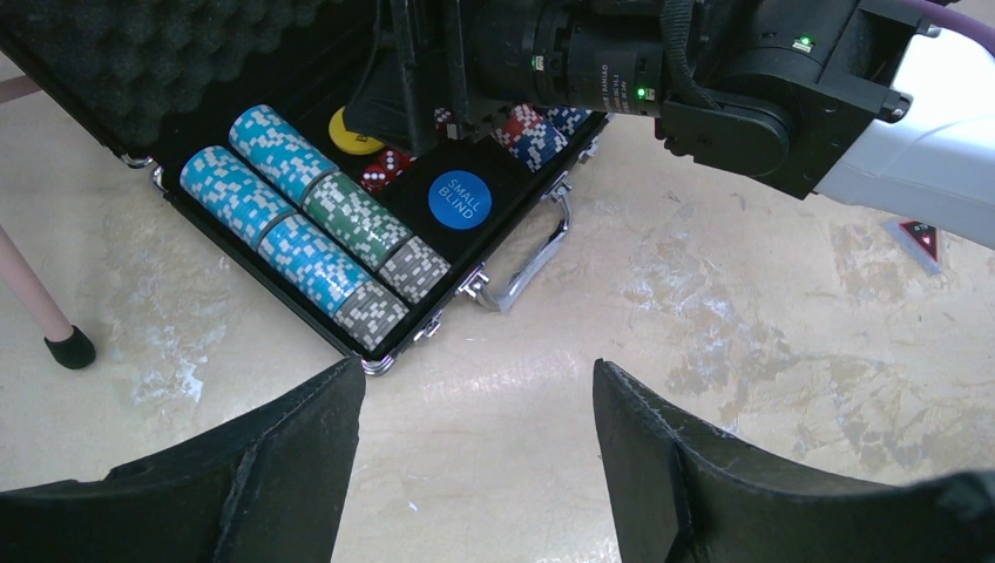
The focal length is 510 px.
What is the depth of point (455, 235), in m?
0.394
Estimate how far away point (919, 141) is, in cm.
18.9
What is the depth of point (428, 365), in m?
0.375
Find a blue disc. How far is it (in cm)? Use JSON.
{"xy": [458, 192], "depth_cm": 40.0}
